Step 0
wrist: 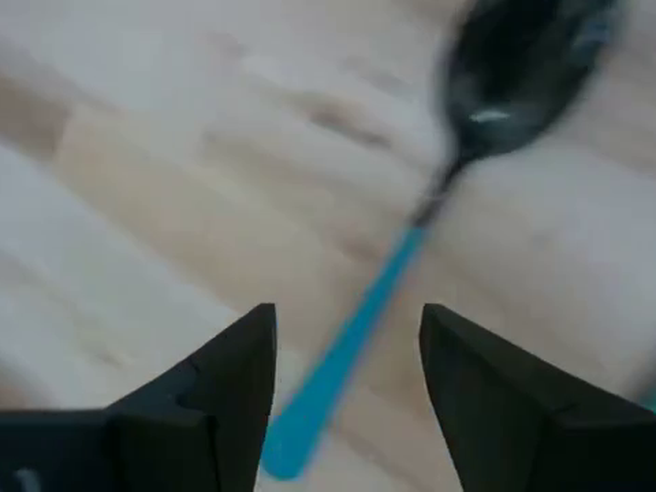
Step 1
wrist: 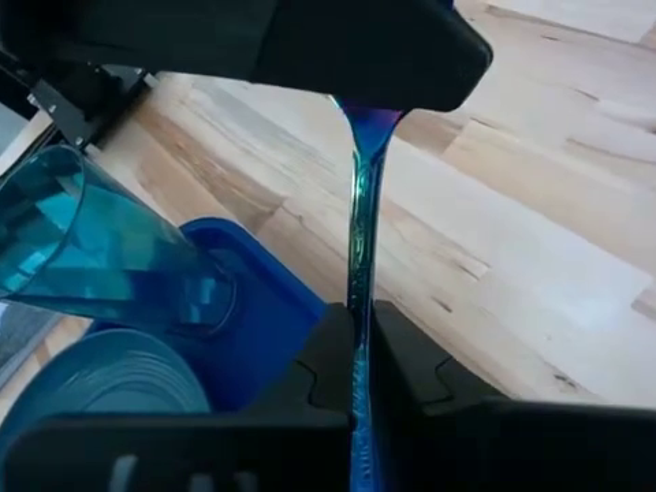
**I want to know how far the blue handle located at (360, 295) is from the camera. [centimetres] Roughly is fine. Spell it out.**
ten centimetres

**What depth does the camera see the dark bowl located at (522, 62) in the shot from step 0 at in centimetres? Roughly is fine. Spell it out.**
fourteen centimetres

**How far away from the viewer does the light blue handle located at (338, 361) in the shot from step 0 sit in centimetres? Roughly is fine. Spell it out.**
seventeen centimetres

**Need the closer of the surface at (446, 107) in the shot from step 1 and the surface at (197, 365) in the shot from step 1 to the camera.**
the surface at (446, 107) in the shot from step 1

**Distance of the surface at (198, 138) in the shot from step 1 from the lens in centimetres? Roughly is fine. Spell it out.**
forty-five centimetres

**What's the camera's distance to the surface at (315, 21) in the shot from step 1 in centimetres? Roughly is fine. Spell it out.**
seven centimetres

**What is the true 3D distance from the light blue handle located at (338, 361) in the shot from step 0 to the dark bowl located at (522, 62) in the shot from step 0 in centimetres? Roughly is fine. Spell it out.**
twelve centimetres

